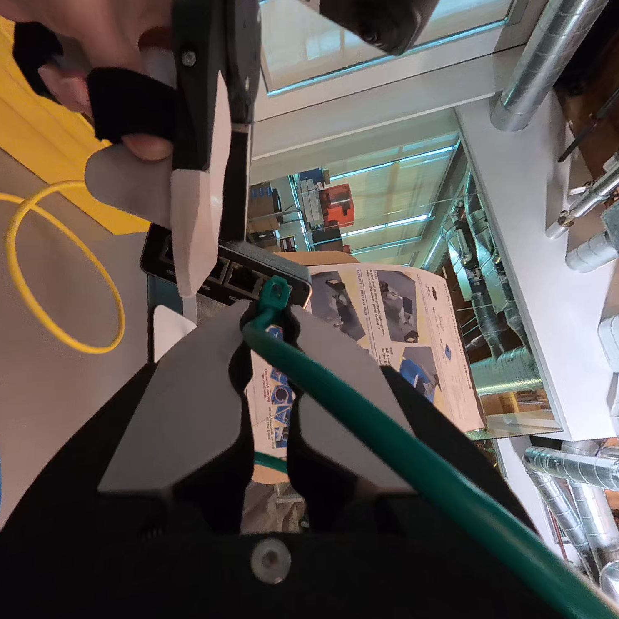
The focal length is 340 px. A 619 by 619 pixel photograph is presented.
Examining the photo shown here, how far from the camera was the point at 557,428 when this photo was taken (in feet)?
8.39

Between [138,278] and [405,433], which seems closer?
[405,433]

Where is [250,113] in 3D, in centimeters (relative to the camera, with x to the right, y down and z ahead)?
(-3.7, -11.5, 20.2)

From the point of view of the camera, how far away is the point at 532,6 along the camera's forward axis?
2991 millimetres

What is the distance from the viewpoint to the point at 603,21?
2856mm

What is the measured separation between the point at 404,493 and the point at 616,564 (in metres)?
3.59

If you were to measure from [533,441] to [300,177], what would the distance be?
3.56 meters

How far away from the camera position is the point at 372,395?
86mm

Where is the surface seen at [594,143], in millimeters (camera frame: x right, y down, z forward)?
(2280, -1335, 3078)

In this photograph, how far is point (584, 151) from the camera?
3.07 m

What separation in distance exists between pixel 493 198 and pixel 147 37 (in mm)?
3380

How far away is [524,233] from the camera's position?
291.7 centimetres

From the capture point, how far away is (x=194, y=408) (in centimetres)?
7.7

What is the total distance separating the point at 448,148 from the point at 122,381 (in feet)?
16.18

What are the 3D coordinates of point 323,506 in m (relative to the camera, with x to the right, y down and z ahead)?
(0.002, 0.043, 0.072)

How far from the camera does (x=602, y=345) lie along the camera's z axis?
8.574 ft

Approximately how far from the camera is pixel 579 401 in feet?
8.27

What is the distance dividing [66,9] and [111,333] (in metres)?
0.35
